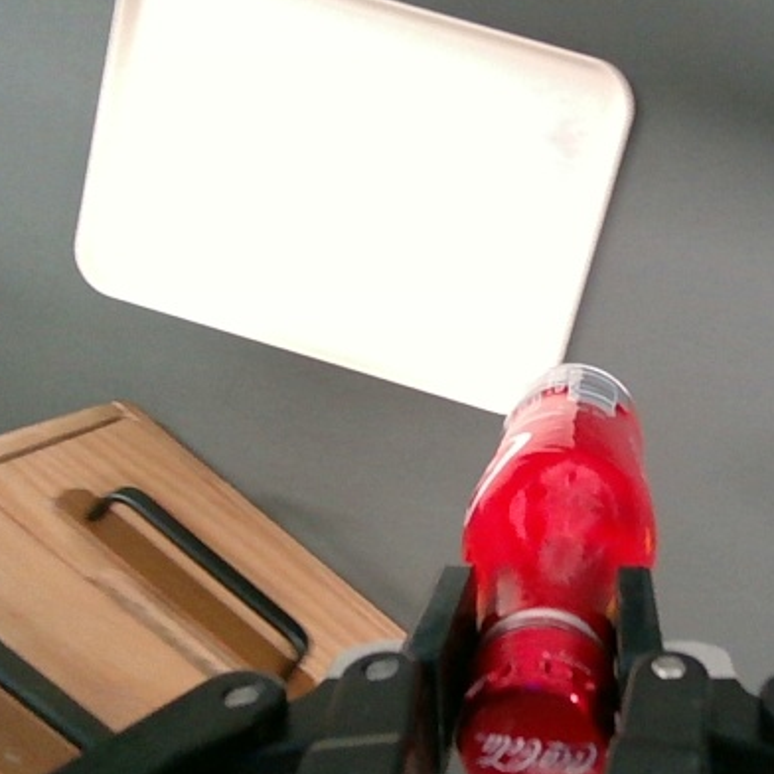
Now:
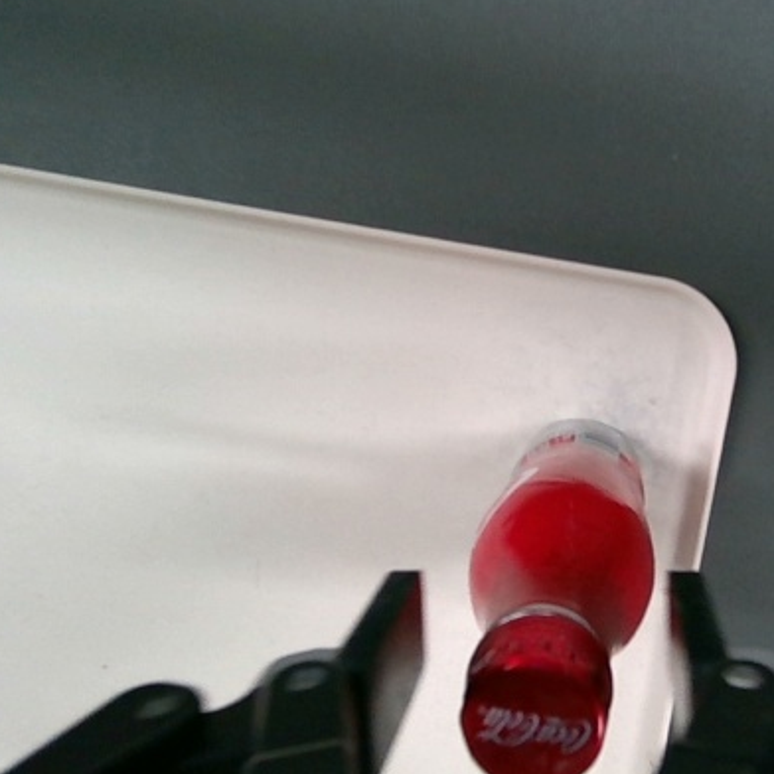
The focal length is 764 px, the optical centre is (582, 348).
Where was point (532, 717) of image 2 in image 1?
moved
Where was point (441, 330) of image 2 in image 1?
[465, 78]
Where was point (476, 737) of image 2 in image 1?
moved
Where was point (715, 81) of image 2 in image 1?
out of view
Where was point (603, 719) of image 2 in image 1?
moved
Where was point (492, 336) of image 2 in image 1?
[493, 84]
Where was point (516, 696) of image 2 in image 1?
moved
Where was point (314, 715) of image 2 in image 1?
on the gripper
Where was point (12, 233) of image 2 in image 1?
out of view
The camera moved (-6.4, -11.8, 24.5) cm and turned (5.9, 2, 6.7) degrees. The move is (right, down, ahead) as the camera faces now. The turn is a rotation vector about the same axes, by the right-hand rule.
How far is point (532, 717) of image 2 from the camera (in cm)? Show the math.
Match in image 1: it moved, so can't triangulate
Depth ≈ 13.7 cm
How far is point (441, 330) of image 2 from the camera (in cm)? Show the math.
Match in image 1: (465, 78)
Lens distortion: small
Without the rotation = (465, 78) rotated by (-5.9, -2, -6.7) degrees = (416, 179)
Disparity in y = 179 - 330 = -151 px
Pixels from centre = 179 - 348 = -169 px
Depth = (focal length * move down - pixels from centre * move ahead) / disparity = (764 * (-11.8) - (-169) * 24.5) / (-151) = (-9015.2 - (-4140.5)) / (-151) = -4874.7 / (-151) = 32.3 cm
